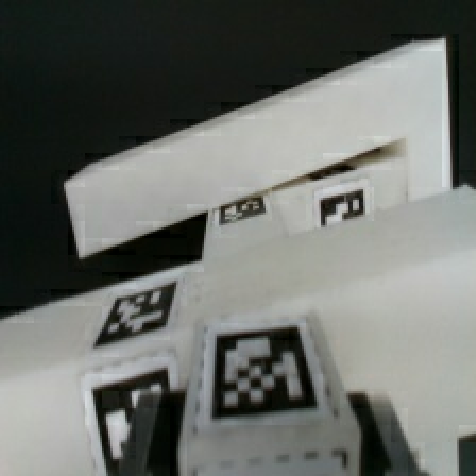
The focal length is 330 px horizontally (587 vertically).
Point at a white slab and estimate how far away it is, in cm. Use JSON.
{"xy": [402, 92], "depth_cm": 14.9}
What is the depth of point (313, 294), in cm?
8.8
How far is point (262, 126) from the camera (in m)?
0.150
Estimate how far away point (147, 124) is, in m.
0.175
